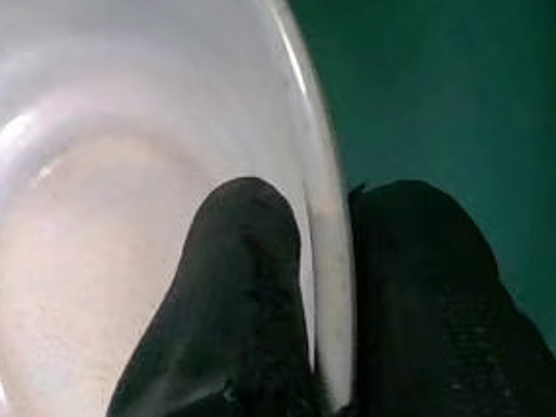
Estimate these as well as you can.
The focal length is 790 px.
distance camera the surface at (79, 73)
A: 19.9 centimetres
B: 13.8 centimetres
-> B
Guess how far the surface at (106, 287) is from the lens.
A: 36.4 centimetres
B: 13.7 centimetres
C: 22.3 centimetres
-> B
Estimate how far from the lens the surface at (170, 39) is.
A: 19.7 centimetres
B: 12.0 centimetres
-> B
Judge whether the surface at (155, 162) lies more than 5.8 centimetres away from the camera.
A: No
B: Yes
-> B
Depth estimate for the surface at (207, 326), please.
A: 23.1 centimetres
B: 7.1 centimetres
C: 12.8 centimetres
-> B
